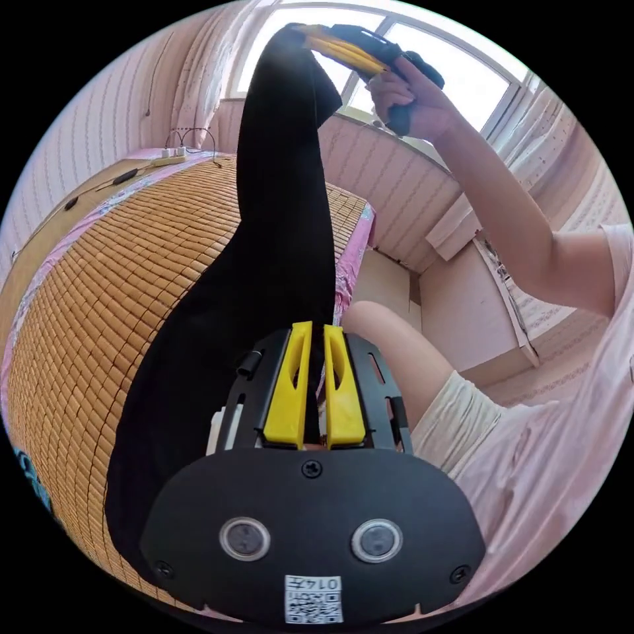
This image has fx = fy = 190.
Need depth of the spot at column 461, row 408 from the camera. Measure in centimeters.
23.8 centimeters or so.
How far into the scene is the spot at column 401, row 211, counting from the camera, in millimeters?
Its depth is about 1402 millimeters.
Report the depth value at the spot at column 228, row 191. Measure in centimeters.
Around 57.7 centimeters.
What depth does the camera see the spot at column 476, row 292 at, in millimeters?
972 millimeters from the camera.
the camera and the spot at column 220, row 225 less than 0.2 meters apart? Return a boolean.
false
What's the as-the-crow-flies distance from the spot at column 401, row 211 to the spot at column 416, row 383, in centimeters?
Approximately 167.6 centimeters.
